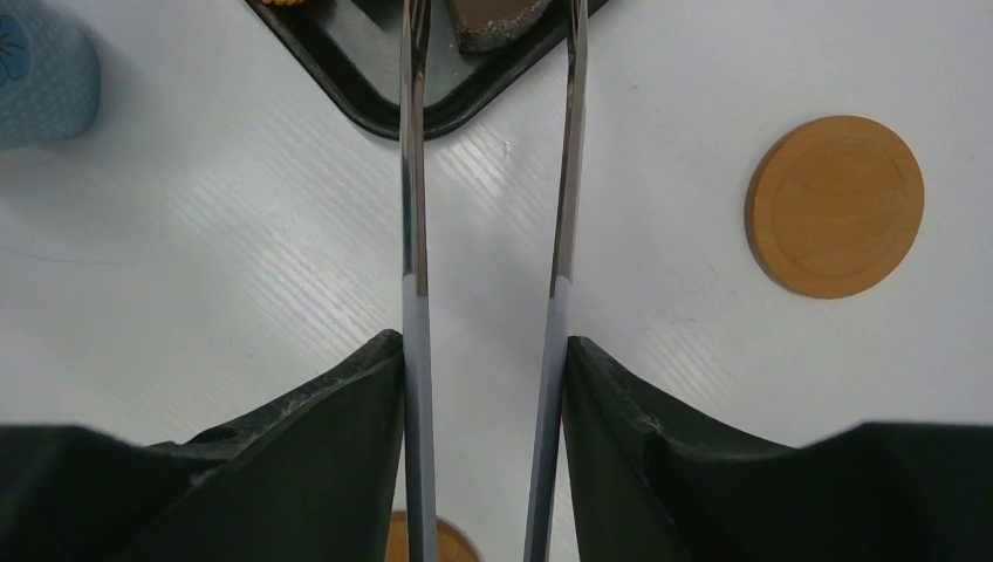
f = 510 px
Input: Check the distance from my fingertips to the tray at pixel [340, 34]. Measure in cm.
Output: about 15.9 centimetres
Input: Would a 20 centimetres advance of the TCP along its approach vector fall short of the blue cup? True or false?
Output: false
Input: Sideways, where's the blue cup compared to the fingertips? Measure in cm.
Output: left 15.7 centimetres
